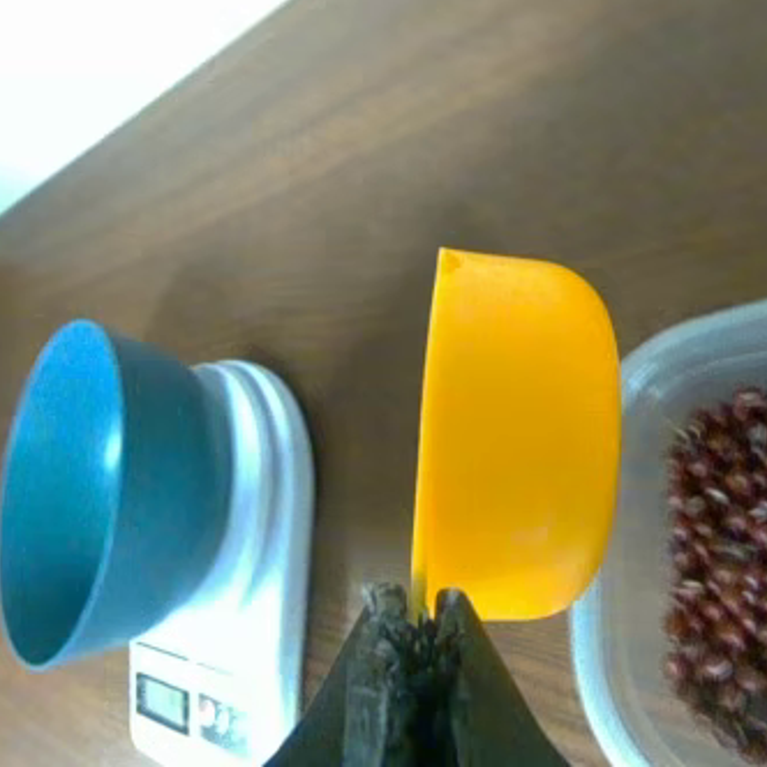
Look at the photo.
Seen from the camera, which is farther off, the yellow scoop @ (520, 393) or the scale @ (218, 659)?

Out of the yellow scoop @ (520, 393) and the scale @ (218, 659), the one further from the camera is the scale.

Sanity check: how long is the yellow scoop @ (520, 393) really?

Based on the photo, the length of the yellow scoop @ (520, 393) is estimated at 5.6cm.

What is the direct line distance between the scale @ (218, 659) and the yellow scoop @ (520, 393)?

Measured in 3D, the distance from the scale @ (218, 659) to the yellow scoop @ (520, 393) is 33.5cm.

